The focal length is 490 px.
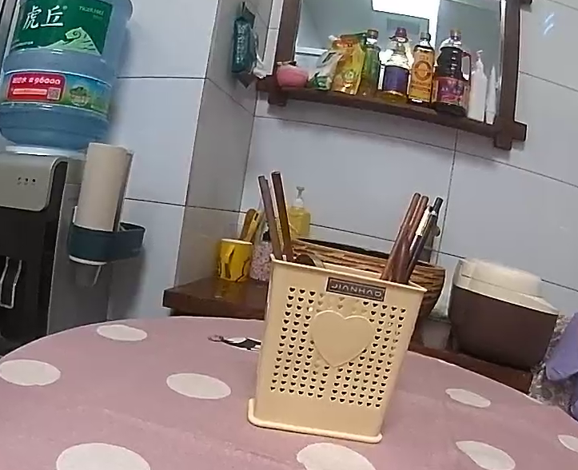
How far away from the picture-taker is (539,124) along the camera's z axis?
129.4 cm

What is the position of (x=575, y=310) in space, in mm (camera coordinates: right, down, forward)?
(860, 172, 1276)

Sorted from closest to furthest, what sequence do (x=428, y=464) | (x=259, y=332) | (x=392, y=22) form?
(x=428, y=464), (x=259, y=332), (x=392, y=22)

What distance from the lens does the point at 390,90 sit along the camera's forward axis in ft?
4.236

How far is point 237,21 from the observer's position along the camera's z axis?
45.69 inches

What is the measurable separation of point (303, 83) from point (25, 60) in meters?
0.737

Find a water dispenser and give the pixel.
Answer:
(3,260)

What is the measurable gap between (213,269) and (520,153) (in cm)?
94.0

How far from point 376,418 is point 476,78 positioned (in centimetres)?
110.9

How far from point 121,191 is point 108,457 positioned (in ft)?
2.166

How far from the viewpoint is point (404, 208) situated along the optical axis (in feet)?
4.503

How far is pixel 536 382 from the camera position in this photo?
0.869 metres

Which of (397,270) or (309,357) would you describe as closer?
(309,357)

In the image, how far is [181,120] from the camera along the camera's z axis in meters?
1.069

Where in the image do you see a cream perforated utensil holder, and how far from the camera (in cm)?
(335,352), 42.5 cm

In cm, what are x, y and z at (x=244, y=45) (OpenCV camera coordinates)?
(-9.5, -47.5, 115.6)

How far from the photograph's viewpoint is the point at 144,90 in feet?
3.560

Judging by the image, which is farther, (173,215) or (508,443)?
(173,215)

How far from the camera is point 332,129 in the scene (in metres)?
1.408
